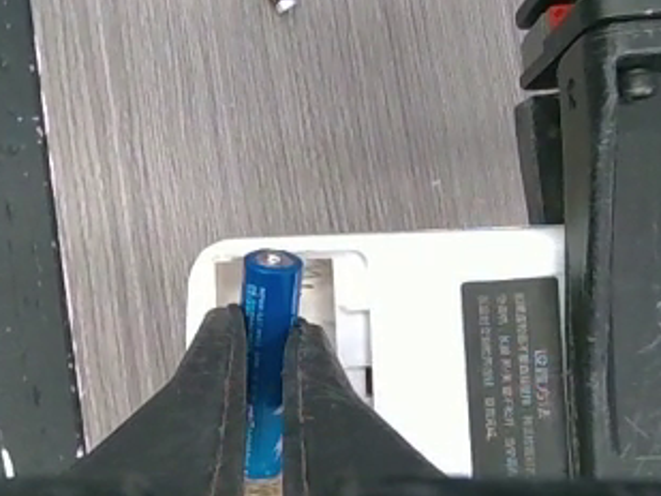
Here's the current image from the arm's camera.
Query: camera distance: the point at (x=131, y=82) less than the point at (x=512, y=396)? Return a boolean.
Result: false
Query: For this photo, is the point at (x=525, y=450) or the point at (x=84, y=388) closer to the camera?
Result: the point at (x=525, y=450)
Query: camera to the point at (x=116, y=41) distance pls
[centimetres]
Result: approx. 36.5 cm
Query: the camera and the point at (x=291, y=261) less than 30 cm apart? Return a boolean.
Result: true
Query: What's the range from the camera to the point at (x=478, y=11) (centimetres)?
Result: approx. 41.0 cm
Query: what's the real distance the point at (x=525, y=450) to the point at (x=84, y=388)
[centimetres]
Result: approx. 24.4 cm
